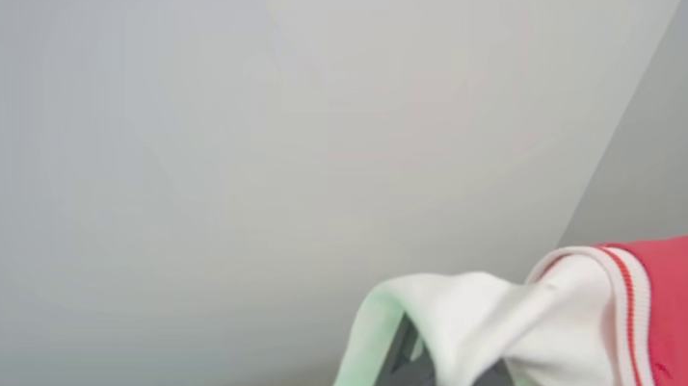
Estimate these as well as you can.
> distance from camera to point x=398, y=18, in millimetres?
~352 millimetres
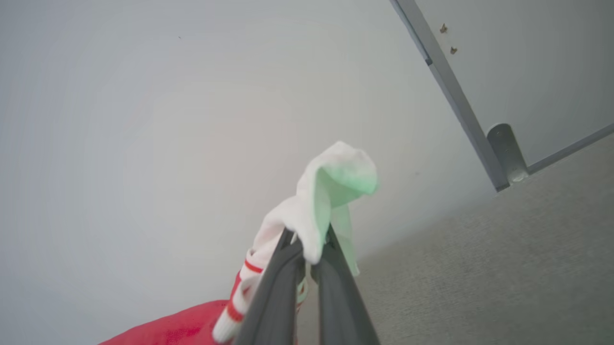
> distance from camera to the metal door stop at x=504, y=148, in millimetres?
~435 millimetres
